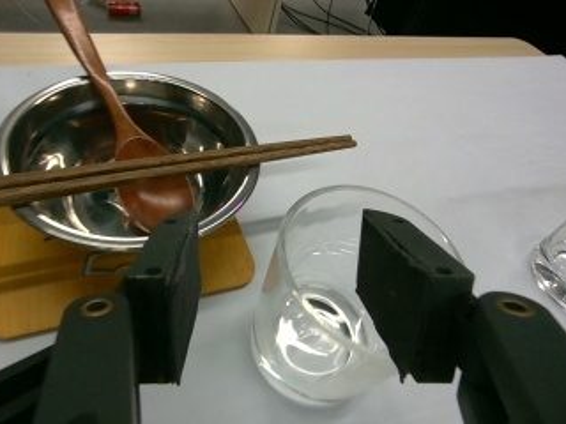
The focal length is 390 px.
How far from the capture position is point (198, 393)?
17.7cm

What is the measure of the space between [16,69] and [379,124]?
1.016 ft

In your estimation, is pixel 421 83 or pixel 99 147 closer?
pixel 99 147

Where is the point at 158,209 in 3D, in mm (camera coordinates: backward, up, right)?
(-211, 2, -71)

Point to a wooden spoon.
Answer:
(130,151)

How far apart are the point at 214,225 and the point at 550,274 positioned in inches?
9.19

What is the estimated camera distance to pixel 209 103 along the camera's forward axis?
24.0 centimetres

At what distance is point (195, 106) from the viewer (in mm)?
243

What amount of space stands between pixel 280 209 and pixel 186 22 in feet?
6.139

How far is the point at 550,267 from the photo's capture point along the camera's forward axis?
0.272 metres

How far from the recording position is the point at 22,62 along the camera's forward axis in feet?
1.071

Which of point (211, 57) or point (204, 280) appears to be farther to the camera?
point (211, 57)

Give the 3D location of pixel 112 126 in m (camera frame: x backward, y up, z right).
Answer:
(-0.235, 0.055, -0.109)

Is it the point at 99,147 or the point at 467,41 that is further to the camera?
the point at 467,41

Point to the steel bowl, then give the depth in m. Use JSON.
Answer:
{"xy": [43, 133], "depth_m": 0.205}

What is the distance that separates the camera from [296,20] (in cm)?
207.8

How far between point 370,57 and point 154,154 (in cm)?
35.7

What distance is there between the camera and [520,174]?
0.359 metres

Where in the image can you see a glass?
(333, 299)

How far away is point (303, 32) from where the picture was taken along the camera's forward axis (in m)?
2.012
